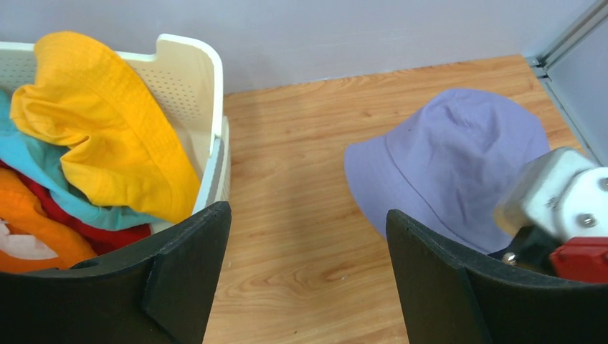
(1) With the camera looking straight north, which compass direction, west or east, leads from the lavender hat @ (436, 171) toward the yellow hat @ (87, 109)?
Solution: west
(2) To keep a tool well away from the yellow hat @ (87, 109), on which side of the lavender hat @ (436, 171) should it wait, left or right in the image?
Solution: right
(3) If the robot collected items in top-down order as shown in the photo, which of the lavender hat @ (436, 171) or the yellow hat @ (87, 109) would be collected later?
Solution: the lavender hat
